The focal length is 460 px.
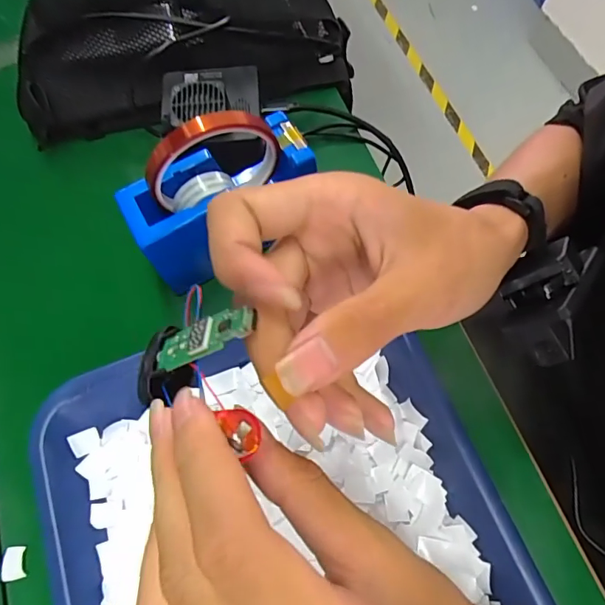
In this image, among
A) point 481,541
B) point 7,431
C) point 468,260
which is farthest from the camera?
point 7,431

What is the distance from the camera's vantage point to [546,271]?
0.22m

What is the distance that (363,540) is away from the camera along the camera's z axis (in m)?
0.14

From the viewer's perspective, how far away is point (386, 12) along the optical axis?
4.981 feet

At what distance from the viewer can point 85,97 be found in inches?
15.49

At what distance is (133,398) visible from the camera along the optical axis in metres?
0.32

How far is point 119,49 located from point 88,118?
64mm

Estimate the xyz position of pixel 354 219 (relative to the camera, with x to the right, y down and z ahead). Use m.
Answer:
(0.018, -0.029, 0.163)

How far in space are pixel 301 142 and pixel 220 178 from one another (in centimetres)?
5.8

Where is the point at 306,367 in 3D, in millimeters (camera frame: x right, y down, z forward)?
(1, 19, 136)

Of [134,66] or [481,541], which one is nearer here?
[481,541]

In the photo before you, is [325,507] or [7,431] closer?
[325,507]

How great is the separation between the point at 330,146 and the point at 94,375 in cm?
25.7

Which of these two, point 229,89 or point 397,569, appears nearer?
point 397,569

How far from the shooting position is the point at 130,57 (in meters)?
0.38

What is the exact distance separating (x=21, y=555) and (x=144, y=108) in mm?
353

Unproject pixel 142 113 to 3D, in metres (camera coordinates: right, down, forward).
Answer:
(-0.141, -0.167, 0.408)

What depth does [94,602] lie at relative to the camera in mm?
265

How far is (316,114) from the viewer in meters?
0.39

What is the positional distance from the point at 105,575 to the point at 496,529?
0.755 feet

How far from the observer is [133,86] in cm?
39.6

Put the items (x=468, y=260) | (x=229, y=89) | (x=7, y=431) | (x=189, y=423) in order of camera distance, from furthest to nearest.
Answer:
(x=7, y=431)
(x=229, y=89)
(x=468, y=260)
(x=189, y=423)

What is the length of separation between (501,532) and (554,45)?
170.7 centimetres
